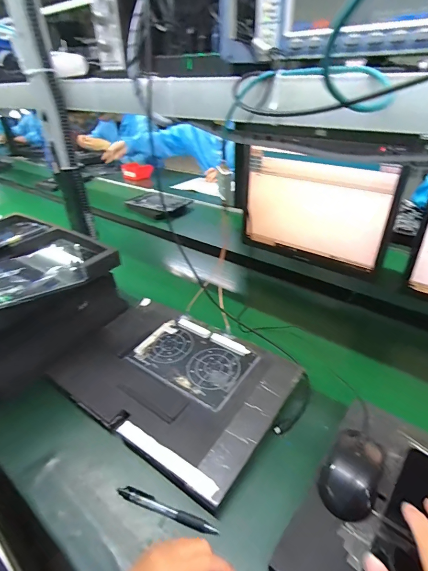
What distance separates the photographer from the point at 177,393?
518mm

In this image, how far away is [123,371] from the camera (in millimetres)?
570

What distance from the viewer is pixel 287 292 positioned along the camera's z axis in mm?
833

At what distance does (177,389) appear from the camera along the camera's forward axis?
1.731 ft

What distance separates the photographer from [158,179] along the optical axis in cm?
208.0

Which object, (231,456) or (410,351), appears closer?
(231,456)

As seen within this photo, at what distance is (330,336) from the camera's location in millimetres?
820

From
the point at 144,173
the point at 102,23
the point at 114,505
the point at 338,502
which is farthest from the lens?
the point at 144,173

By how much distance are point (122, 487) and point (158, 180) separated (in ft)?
6.252

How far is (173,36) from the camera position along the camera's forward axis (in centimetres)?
54.9

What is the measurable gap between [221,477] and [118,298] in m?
0.415

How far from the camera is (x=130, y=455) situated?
46.6cm

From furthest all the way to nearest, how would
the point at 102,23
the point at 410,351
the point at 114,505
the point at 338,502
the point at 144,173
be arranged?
the point at 144,173 → the point at 410,351 → the point at 102,23 → the point at 114,505 → the point at 338,502

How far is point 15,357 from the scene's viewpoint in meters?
0.537

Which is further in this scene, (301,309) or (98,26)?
(301,309)

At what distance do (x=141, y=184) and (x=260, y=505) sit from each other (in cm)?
162.8

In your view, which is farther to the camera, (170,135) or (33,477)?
(170,135)

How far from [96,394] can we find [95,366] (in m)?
0.059

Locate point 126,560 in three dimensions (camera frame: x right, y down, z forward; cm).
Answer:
(-10.3, 32.3, 38.6)

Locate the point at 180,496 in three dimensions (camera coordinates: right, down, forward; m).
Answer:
(-0.044, 0.274, 0.426)

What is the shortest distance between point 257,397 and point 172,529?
0.673 ft

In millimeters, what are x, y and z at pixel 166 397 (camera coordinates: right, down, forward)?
(-75, 177, 520)

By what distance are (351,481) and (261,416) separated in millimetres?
140
